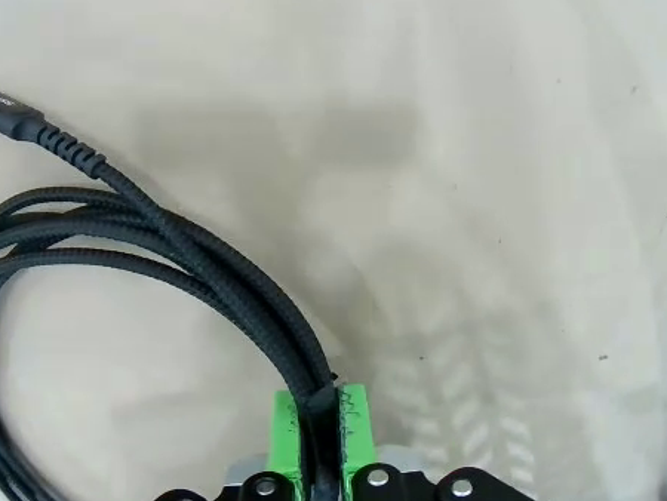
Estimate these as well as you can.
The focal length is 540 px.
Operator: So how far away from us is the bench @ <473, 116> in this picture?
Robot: About 140 millimeters.
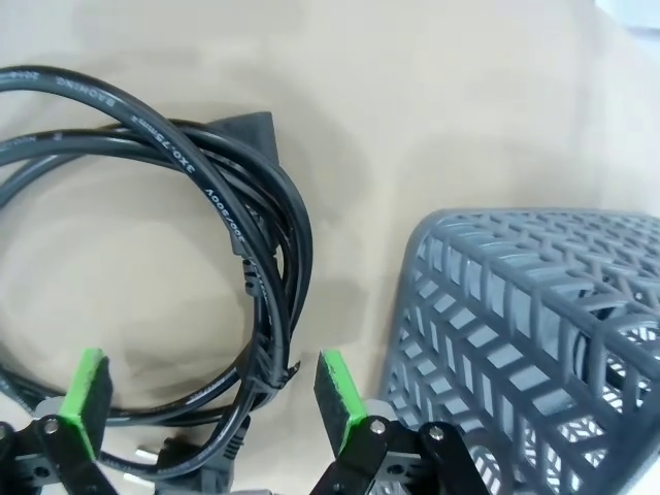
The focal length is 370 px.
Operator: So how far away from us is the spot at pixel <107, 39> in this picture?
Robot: About 89 millimeters.
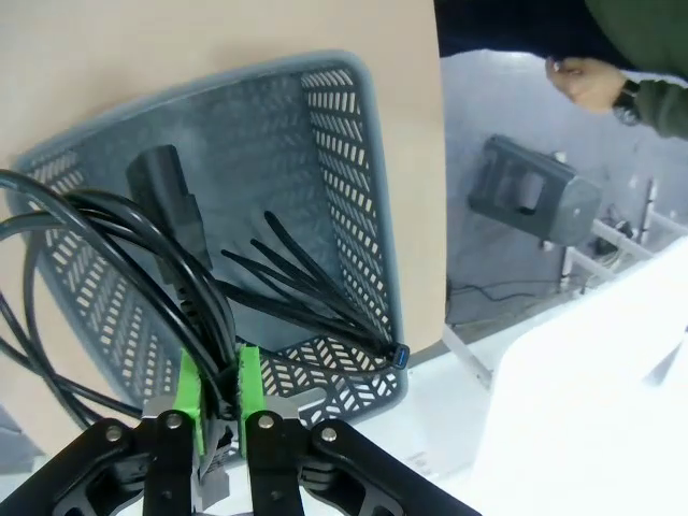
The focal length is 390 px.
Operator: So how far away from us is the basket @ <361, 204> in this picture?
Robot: About 287 millimeters.
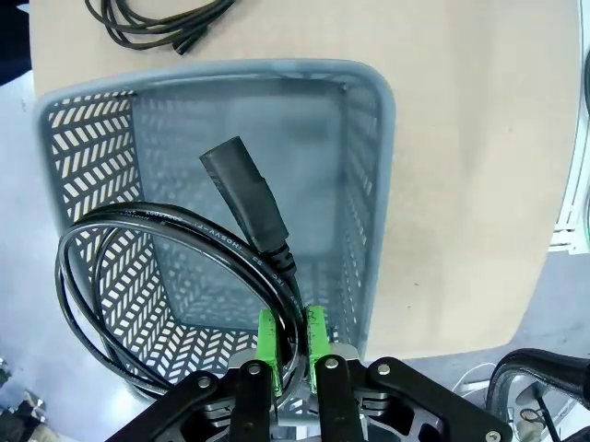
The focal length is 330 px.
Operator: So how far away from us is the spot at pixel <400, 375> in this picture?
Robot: About 91 millimeters.
